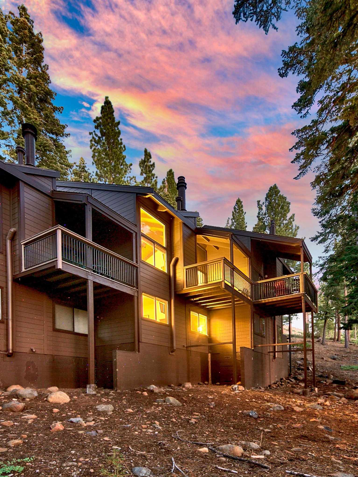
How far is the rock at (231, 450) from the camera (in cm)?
483.6
